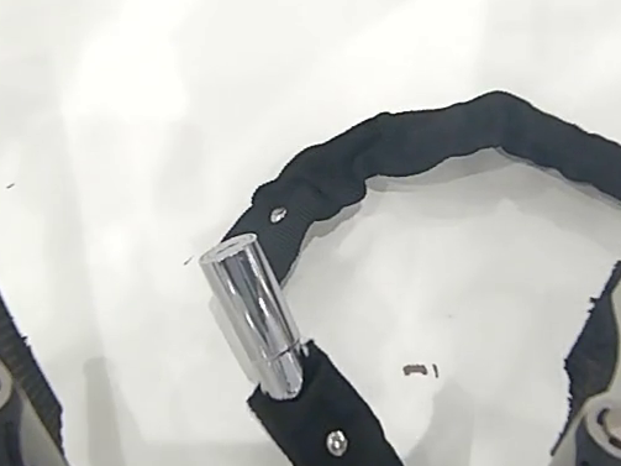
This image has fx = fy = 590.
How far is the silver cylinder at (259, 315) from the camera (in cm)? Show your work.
Actual size ~ 5.0 cm
Opposite edges: (224, 241), (296, 394)
Apparent size = sqrt((296 - 224)**2 + (394 - 241)**2) = 169 px
Distance from the camera = focal length * actual size / apparent size = 590 * 5.0 / 169 = 17.5 cm
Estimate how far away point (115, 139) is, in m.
0.240
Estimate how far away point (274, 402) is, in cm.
17.7
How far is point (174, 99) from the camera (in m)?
0.248
